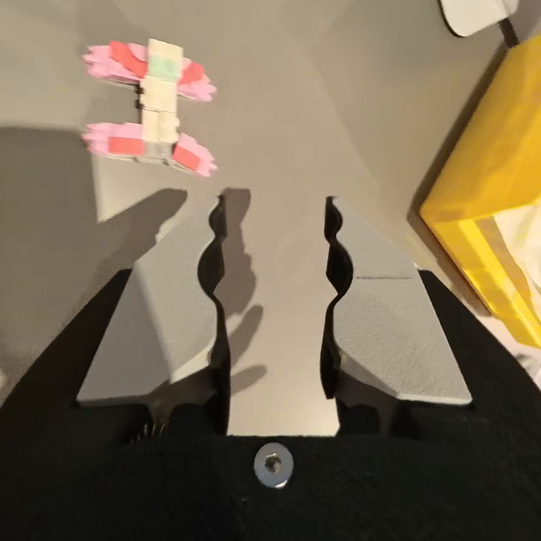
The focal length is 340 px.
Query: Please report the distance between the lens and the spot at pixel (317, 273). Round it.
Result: 26 centimetres.
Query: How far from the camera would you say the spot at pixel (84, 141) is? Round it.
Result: 17 centimetres.
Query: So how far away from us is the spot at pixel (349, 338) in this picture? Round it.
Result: 8 centimetres.
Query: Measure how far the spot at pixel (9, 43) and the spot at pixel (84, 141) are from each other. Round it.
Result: 5 centimetres.
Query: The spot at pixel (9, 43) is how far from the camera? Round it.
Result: 15 centimetres.
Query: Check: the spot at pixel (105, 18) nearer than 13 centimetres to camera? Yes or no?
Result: No.
